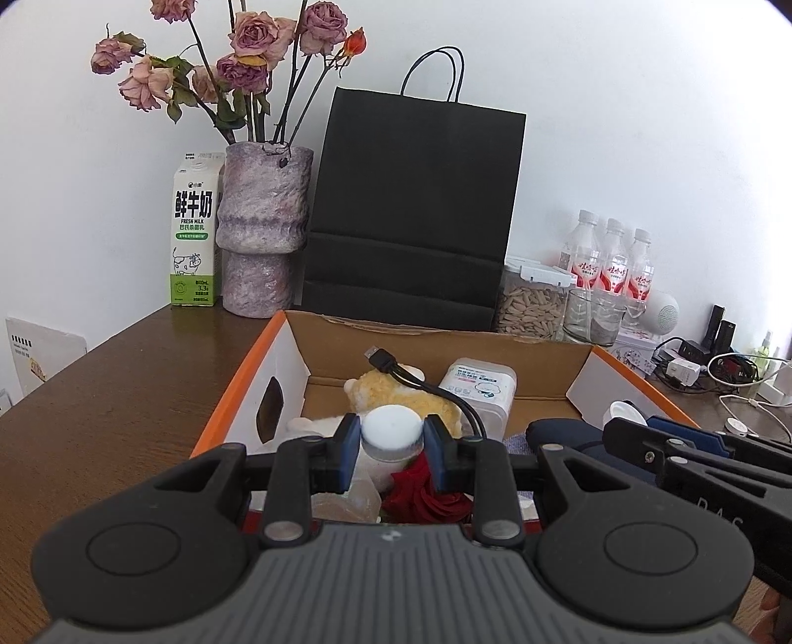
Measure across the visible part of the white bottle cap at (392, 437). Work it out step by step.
True size ≈ 2.2 cm
Edges: (392, 404), (392, 461)
Apparent size = 461 − 404 = 57 px
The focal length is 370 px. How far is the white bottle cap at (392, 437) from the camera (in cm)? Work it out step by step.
Distance = focal length × true size ÷ apparent size = 370 × 2.2 ÷ 57 = 14.3 cm
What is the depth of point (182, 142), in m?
0.510
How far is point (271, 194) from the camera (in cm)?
43.2
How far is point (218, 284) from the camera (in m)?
0.526
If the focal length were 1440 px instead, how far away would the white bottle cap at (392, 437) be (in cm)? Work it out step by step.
Distance = focal length × true size ÷ apparent size = 1440 × 2.2 ÷ 57 = 55.6 cm
